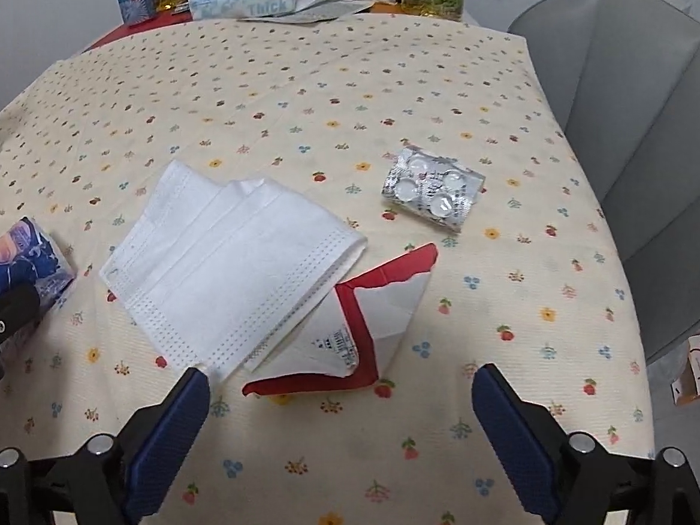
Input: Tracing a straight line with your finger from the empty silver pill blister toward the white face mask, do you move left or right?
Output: Left.
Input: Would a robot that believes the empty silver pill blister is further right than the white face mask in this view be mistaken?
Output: No.
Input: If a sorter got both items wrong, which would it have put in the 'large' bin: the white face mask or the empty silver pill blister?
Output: The empty silver pill blister.
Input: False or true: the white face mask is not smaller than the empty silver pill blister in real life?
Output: True.
